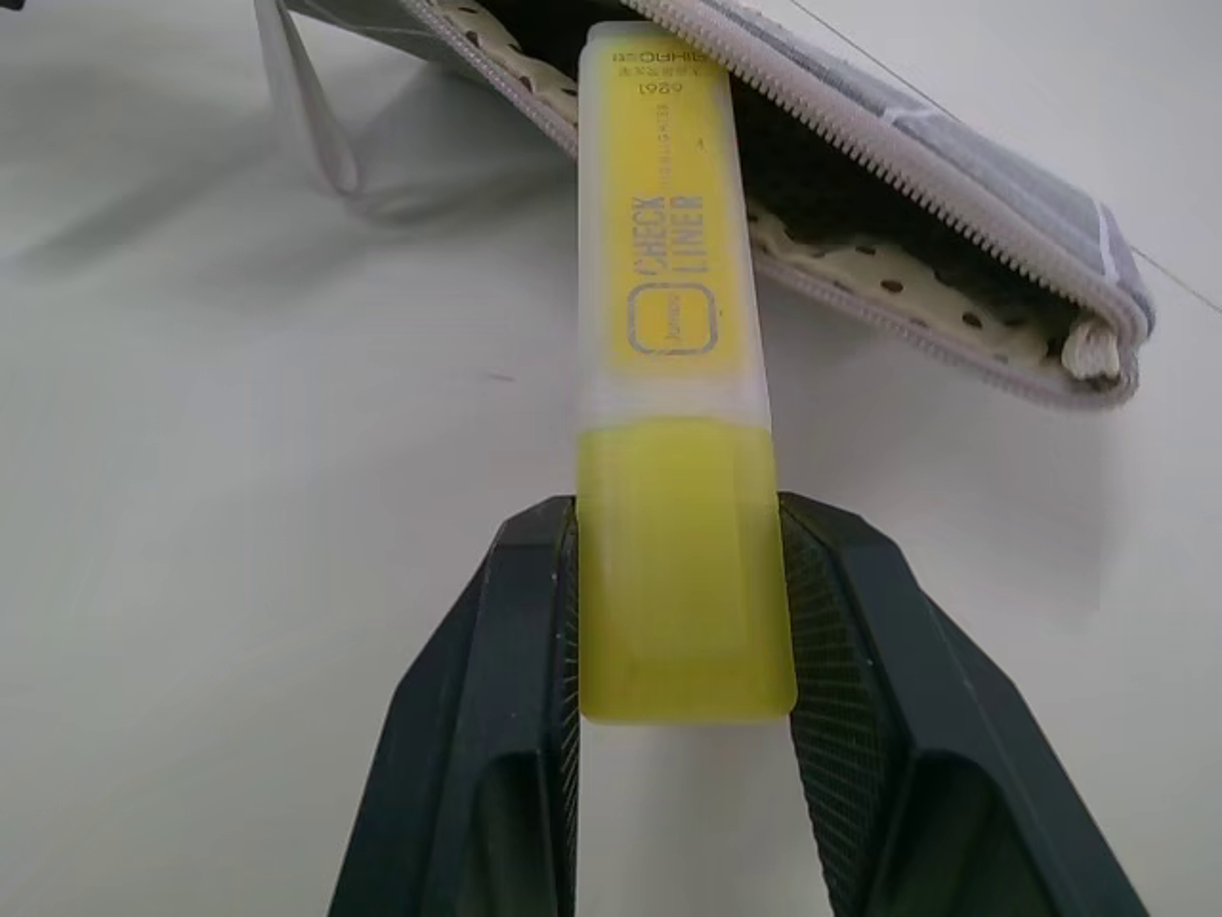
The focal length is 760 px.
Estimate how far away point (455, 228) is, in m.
0.196
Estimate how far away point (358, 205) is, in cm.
19.5
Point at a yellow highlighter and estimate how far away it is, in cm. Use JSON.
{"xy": [684, 616], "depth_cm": 8.4}
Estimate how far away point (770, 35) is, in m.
0.111
